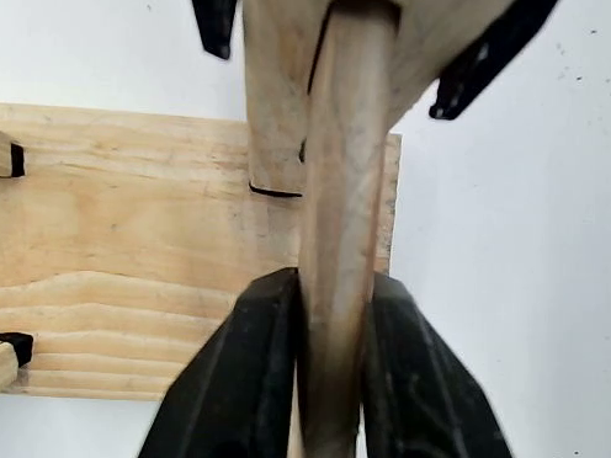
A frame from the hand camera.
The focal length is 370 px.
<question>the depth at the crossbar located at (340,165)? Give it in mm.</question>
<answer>69</answer>
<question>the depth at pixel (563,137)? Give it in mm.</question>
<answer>195</answer>
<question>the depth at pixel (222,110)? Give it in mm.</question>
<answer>183</answer>
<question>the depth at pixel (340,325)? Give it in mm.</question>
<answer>73</answer>
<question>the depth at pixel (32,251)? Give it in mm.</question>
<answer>160</answer>
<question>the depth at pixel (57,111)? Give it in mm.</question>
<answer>159</answer>
